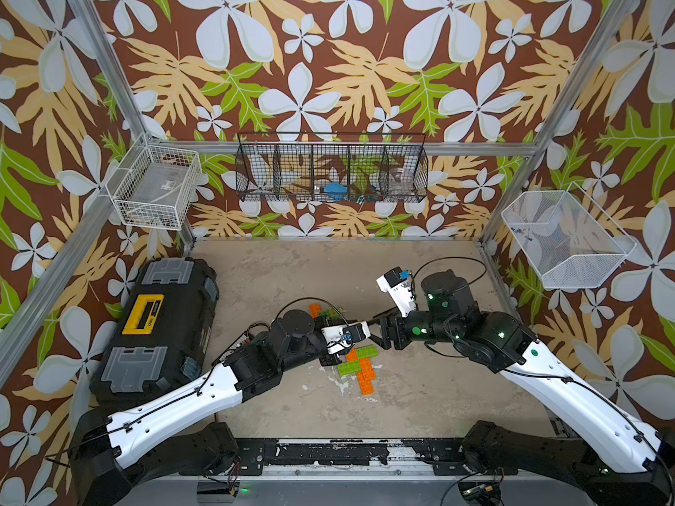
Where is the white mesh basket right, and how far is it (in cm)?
(556, 231), 89.5 cm
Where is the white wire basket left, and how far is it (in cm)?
(152, 187), 86.8 cm
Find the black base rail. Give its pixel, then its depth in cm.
(446, 456), 75.7 cm
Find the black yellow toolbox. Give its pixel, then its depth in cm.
(158, 348), 74.4 cm
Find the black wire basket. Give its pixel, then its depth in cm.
(375, 167), 98.8 cm
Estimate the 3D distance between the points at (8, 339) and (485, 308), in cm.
119.0
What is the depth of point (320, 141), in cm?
94.8
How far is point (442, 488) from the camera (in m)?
0.72
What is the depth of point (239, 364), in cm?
52.3
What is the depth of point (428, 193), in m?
1.11
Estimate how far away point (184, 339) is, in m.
0.78
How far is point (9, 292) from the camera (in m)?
0.54
